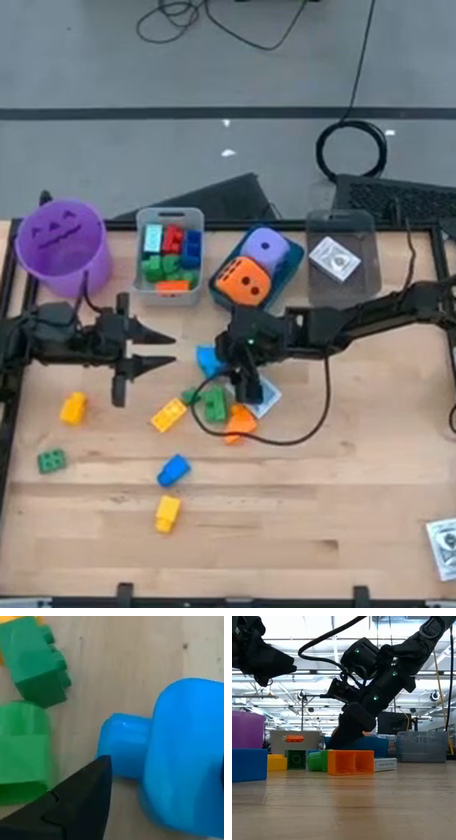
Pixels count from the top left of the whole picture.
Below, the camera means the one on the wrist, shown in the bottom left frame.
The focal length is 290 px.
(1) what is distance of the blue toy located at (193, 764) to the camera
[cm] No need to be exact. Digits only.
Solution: 10
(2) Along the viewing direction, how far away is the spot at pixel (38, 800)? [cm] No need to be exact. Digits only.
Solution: 7
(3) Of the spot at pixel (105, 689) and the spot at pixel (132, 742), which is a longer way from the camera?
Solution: spot at pixel (105, 689)
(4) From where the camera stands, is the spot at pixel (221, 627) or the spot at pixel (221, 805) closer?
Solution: spot at pixel (221, 805)
